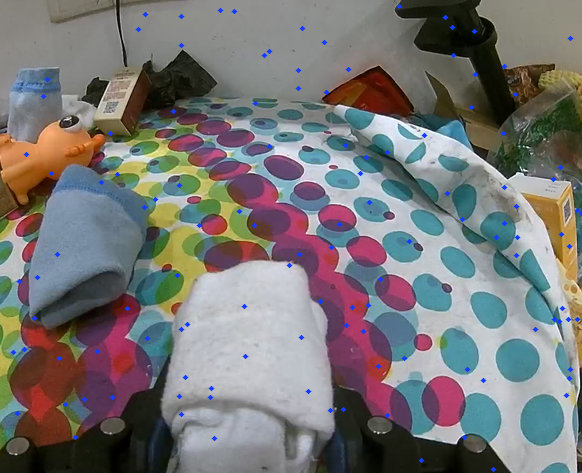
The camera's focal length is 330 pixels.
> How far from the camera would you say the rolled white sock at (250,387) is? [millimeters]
68 mm
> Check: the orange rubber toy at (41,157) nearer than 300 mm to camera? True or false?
true
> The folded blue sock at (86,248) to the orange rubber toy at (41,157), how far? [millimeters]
122 mm
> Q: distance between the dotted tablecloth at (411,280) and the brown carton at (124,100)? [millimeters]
254 mm
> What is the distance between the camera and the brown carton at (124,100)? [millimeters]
236 mm
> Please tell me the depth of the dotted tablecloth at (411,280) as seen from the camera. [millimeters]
166 mm
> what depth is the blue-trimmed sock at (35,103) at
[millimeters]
177 mm
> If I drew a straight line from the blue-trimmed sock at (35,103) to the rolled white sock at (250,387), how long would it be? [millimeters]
250 mm
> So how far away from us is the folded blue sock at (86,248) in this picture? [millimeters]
114 mm
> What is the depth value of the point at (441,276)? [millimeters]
171 mm
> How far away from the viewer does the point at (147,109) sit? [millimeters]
299 mm
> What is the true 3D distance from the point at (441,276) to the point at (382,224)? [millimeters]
47 mm
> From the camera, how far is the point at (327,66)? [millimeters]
308 mm
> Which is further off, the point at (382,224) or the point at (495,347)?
the point at (382,224)
